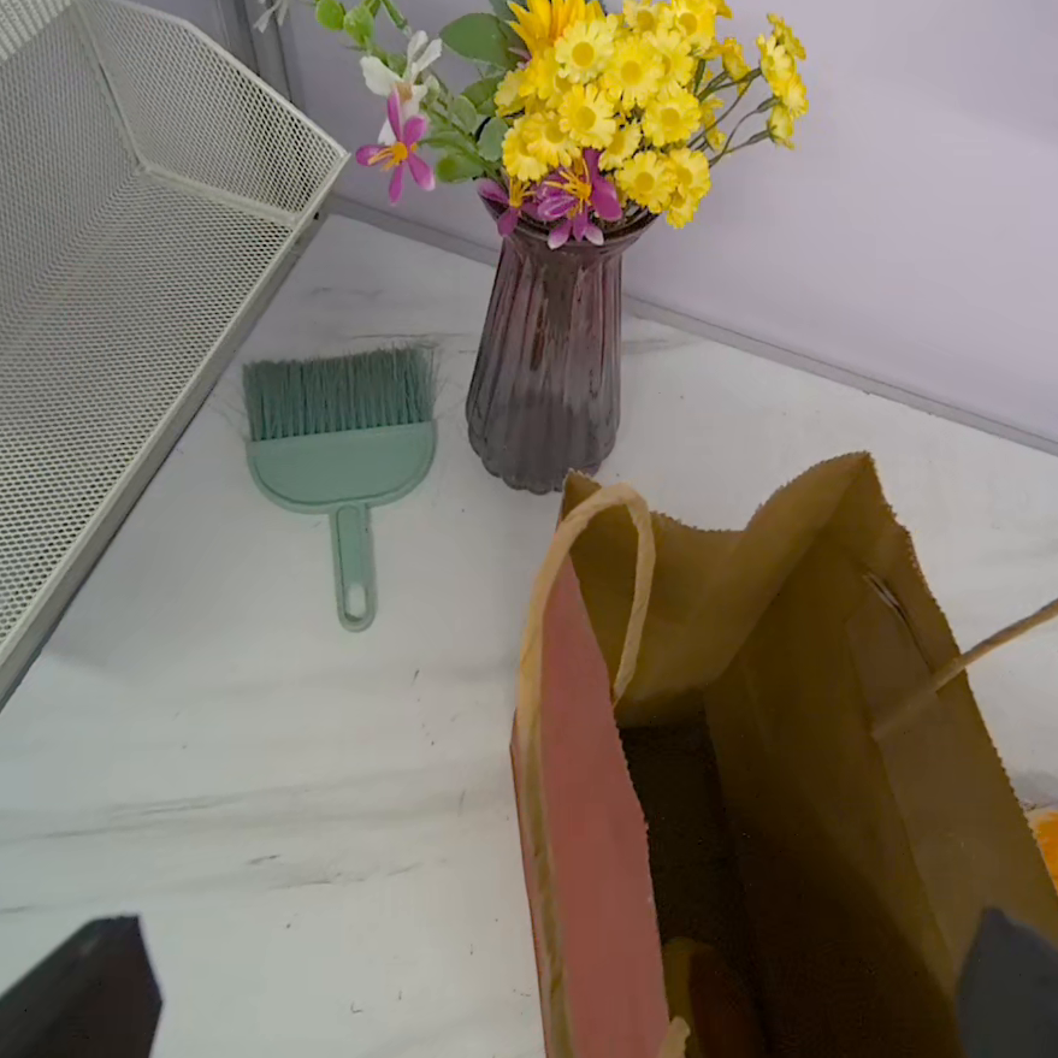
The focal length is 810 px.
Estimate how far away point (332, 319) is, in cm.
59.7
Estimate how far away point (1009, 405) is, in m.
0.626
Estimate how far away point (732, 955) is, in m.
0.398
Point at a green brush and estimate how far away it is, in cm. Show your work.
Location: (346, 436)
Edge pixels: (337, 358), (355, 629)
Size in the image = √((355 - 337)² + (629 - 358)²) = 272 px
Physical size ≈ 18.8 cm
Distance = focal length · physical size / size in the image = 810 · 18.8 / 272 = 56.0 cm
